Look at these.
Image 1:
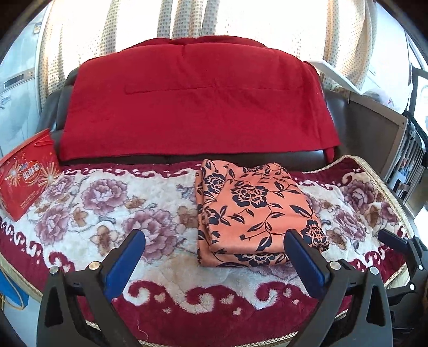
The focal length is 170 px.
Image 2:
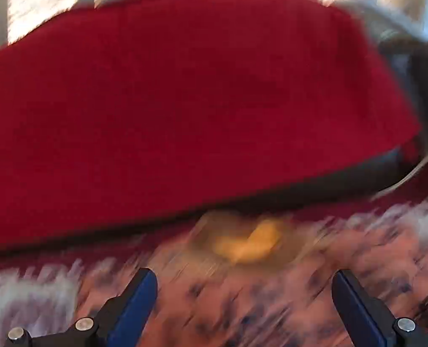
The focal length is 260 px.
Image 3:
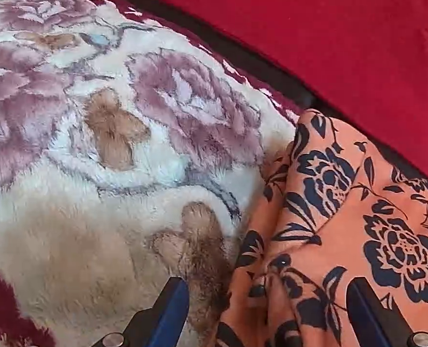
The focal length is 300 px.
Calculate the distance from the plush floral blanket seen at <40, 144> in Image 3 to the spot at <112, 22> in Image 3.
approx. 19.4 centimetres
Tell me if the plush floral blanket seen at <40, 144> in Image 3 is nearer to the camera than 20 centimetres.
yep
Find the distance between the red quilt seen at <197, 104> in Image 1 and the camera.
approx. 51.9 centimetres
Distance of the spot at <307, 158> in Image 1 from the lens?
approx. 55.6 centimetres
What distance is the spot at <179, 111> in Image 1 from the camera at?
approx. 51.7 centimetres
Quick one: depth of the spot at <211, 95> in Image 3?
approx. 25.5 centimetres
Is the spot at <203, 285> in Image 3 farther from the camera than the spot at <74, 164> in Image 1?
nope
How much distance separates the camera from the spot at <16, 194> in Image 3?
approx. 11.1 centimetres
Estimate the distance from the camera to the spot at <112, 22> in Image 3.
approx. 26.5 centimetres
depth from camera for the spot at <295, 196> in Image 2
approx. 46.1 centimetres
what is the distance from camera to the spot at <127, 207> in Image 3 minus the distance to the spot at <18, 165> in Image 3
approx. 2.6 centimetres
